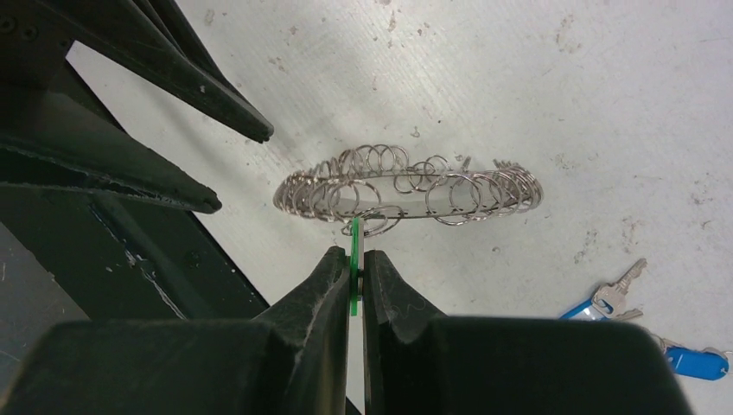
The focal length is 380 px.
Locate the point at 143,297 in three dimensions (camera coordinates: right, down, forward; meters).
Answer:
(-0.187, 0.078, 0.317)

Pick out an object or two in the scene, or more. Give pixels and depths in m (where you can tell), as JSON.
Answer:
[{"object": "green key tag", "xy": [353, 232]}, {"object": "blue tags", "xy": [691, 361], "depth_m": 0.294}]

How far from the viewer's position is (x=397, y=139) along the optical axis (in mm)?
280

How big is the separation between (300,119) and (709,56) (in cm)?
29.1

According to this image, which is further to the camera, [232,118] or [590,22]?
[590,22]

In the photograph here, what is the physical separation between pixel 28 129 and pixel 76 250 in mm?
262

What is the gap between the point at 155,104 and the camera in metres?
0.287

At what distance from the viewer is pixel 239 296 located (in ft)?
1.026

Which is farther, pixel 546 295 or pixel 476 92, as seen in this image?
pixel 546 295

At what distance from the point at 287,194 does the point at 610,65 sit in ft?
0.827

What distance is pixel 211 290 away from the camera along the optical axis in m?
0.313

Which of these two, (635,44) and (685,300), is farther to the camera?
(685,300)

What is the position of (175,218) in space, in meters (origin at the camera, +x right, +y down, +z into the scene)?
(-0.153, 0.009, 0.303)

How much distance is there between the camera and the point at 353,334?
31.4 cm

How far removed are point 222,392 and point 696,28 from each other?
0.355 meters

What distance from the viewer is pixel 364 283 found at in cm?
12.3

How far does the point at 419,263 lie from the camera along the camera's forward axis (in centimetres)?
29.8

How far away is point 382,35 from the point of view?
10.50 inches
